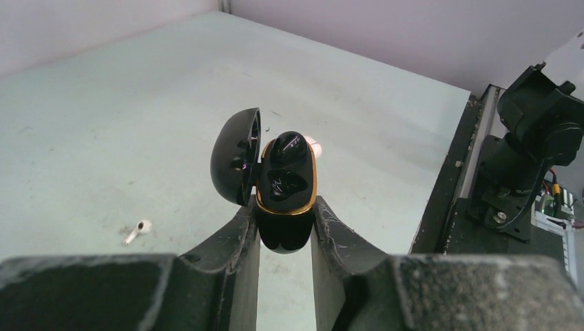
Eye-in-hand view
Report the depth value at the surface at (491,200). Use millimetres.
about 371 millimetres
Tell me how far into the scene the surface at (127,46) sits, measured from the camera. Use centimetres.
about 63.2 centimetres
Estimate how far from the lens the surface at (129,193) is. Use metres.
about 0.354 metres
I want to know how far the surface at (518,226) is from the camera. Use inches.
about 13.8 inches
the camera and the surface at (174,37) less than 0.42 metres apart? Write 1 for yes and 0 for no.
0
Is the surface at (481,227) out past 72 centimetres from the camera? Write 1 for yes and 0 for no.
0
